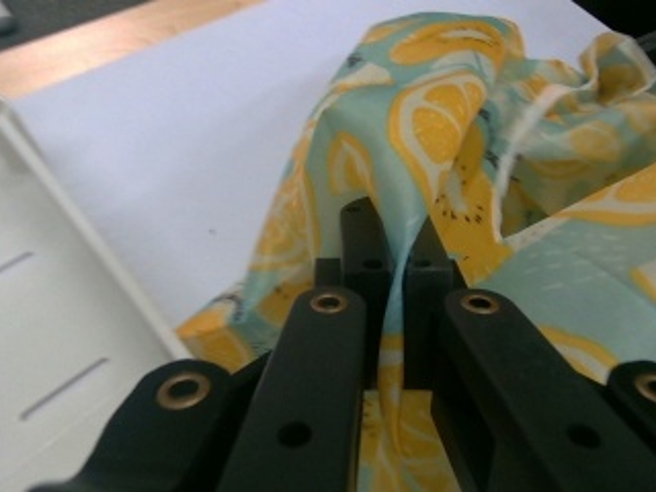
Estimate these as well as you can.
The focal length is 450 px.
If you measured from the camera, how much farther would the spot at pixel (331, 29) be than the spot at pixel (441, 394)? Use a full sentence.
The camera's distance to the spot at pixel (331, 29) is greater than its distance to the spot at pixel (441, 394) by 23 cm.
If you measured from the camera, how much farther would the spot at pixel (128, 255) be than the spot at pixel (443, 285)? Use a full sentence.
The camera's distance to the spot at pixel (128, 255) is greater than its distance to the spot at pixel (443, 285) by 13 cm.
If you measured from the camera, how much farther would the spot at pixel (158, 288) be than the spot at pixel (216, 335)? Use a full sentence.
The camera's distance to the spot at pixel (158, 288) is greater than its distance to the spot at pixel (216, 335) by 3 cm.
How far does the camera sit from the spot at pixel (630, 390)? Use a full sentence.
The spot at pixel (630, 390) has a depth from the camera of 6 cm.
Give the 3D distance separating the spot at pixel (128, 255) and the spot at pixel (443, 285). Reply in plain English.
Straight-line distance, the spot at pixel (128, 255) to the spot at pixel (443, 285): 18 cm.
